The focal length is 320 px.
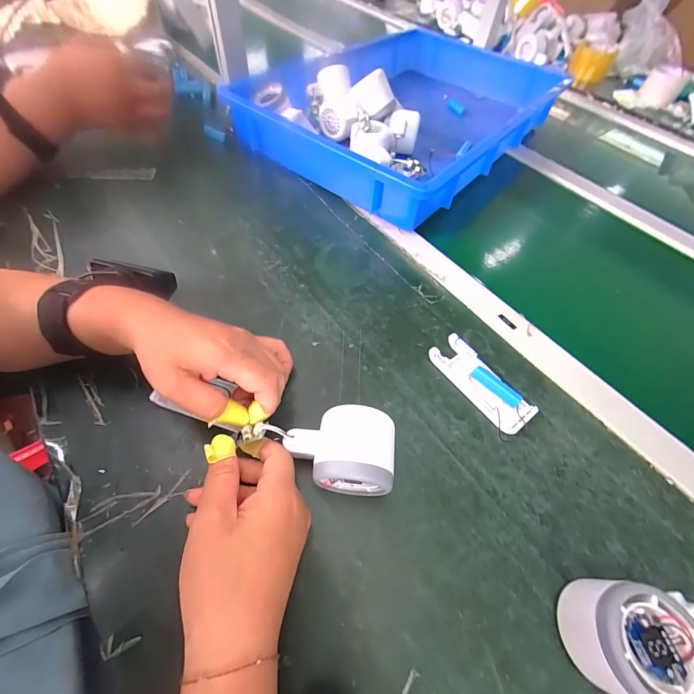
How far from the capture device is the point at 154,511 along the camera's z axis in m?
0.24

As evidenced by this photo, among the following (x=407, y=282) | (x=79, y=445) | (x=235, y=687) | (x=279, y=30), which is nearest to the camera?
(x=235, y=687)

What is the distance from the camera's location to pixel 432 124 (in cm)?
59.9

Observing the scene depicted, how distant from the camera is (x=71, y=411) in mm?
280

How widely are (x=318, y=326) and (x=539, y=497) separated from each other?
0.832ft

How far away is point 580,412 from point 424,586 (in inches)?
8.49

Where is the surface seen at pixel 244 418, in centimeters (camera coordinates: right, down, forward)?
(-7.9, 5.6, 24.9)

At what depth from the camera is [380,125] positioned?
1.538 ft

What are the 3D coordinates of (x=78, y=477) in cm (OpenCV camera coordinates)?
(-21.0, 10.2, 25.1)

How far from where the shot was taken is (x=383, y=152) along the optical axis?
1.503ft

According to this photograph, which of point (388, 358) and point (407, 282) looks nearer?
point (388, 358)

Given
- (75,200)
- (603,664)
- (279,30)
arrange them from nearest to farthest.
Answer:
(603,664) → (75,200) → (279,30)

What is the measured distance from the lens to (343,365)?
325 millimetres

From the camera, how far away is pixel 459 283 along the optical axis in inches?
15.27

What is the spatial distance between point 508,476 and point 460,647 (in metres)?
0.12

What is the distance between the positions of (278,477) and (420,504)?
120mm

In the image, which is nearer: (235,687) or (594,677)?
(235,687)

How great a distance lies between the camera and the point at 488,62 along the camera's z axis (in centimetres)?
67.8

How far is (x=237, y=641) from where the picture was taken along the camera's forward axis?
0.16m

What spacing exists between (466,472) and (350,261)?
0.872 ft

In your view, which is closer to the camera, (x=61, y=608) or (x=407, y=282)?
(x=61, y=608)

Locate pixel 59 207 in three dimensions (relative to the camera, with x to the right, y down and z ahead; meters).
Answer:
(-0.374, -0.181, 0.418)

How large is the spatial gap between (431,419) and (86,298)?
0.993ft
